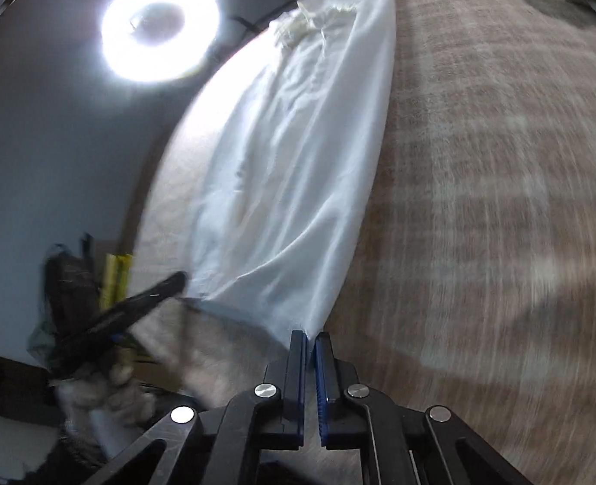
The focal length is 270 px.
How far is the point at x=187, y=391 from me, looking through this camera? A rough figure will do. I'd say 24cm.
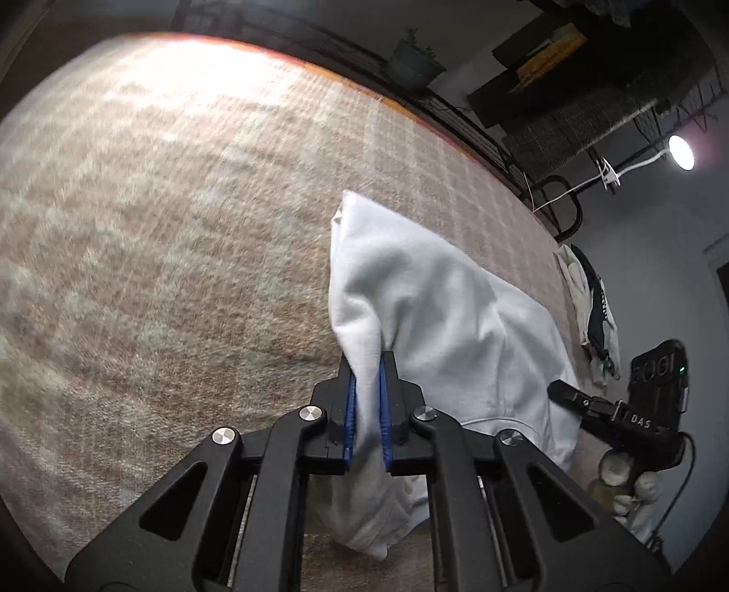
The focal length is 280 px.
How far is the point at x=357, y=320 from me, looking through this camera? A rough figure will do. I'd say 14cm.
